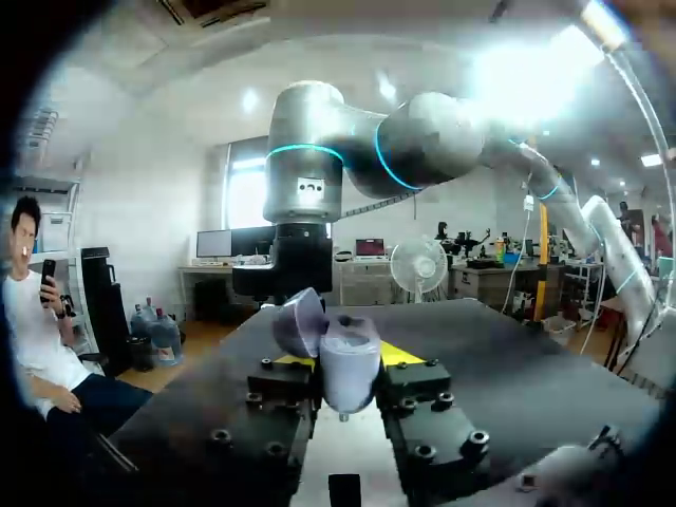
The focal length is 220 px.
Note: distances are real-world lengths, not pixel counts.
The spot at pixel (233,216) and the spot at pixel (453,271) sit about 297 centimeters from each other.
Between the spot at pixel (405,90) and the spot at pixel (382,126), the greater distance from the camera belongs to the spot at pixel (405,90).
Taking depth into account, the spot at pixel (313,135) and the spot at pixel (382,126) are 8 centimeters apart.
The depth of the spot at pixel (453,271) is 170 centimeters.
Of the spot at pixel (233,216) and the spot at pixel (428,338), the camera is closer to the spot at pixel (428,338).
